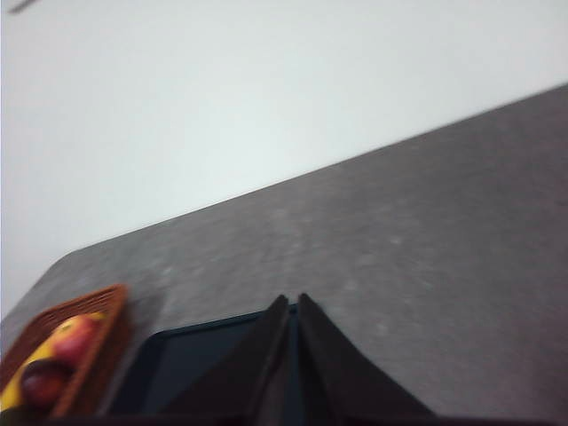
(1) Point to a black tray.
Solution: x=187, y=364
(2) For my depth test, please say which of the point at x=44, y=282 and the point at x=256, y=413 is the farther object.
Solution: point at x=44, y=282
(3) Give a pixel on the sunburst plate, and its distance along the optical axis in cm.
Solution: Not visible.
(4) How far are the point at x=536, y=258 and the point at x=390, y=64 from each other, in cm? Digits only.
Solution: 40.1
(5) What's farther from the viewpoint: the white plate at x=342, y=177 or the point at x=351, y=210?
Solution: Not found.
